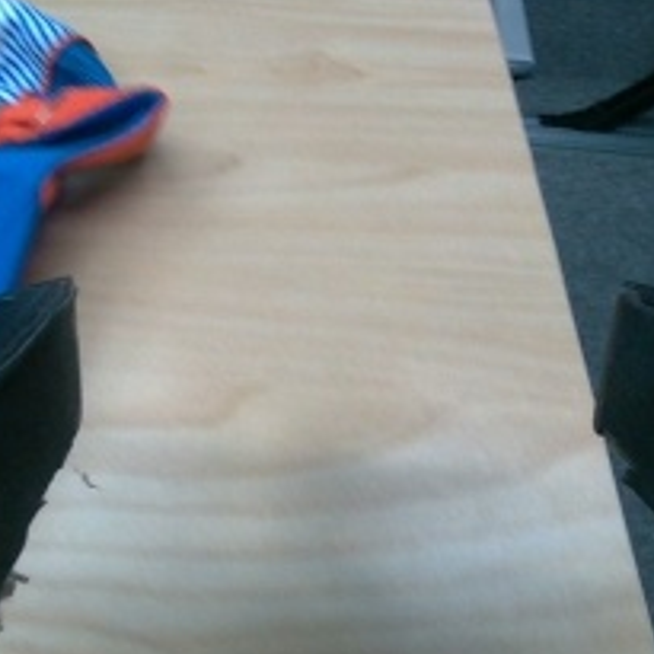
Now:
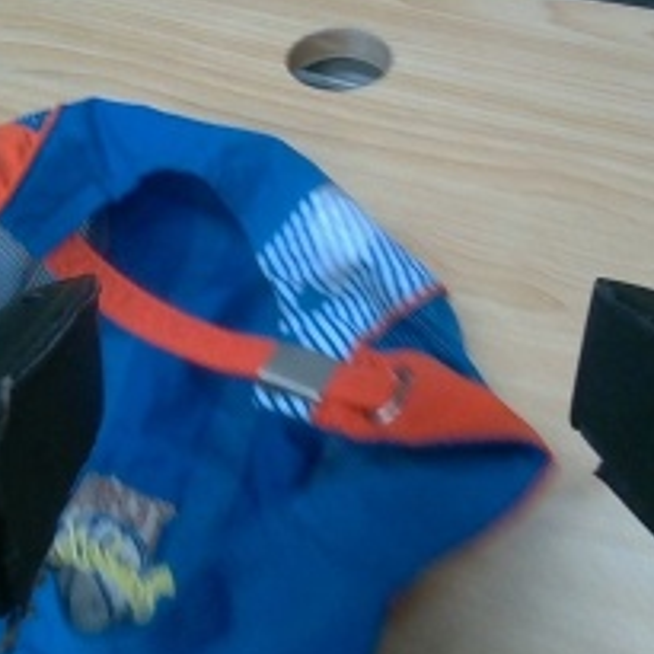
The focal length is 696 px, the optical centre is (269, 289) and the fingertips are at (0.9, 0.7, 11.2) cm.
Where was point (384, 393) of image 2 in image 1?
[41, 108]
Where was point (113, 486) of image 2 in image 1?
out of view
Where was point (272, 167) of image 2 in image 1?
out of view
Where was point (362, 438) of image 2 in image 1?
[26, 139]
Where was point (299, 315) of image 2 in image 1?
out of view
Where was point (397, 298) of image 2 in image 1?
[47, 47]
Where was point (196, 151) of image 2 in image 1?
out of view
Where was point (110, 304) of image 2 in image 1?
out of view
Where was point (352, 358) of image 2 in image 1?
[18, 103]
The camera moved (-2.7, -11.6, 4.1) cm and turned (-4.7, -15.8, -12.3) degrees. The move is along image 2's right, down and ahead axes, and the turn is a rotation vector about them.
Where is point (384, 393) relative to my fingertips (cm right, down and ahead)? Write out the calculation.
In image 1: (41, 108)
Lens distortion: small
Without the rotation = (41, 108) rotated by (4.7, 15.8, 12.3) degrees = (284, 31)
Disparity in y = 31 - 393 = -362 px
Pixels from centre = 31 - 289 = -258 px
Depth = (focal length × move down - pixels from centre × move ahead) / disparity = (696 × (-11.6) - (-258) × 4.1) / (-362) = (-8073.6 - (-1057.8)) / (-362) = -7015.8 / (-362) = 19.4 cm
Right of the camera = (x - centre x) × depth / focal length = (384 - 269) × 19.4 / 696 = 3.2 cm
Down from the camera = (y - centre y) × depth / focal length = (393 - 289) × 19.4 / 696 = 2.9 cm
Offset = (right, down, depth) - fingertips = (3.2, 2.9, 19.4) - (0.9, 0.7, 11.2) = (2.3, 2.2, 8.2) cm
Between the fingers? no
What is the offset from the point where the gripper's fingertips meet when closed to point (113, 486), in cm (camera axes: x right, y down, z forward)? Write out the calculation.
In image 1: out of view, so can't triangulate
Depth by eye ≈ 19.8 cm
Right of the camera = (x - centre x) × depth / focal length = (113 - 269) × 19.8 / 696 = -4.4 cm
Down from the camera = (y - centre y) × depth / focal length = (486 - 289) × 19.8 / 696 = 5.6 cm
Offset = (right, down, depth) - fingertips = (-4.4, 5.6, 19.8) - (0.9, 0.7, 11.2) = (-5.3, 4.9, 8.6) cm
Between the fingers? no
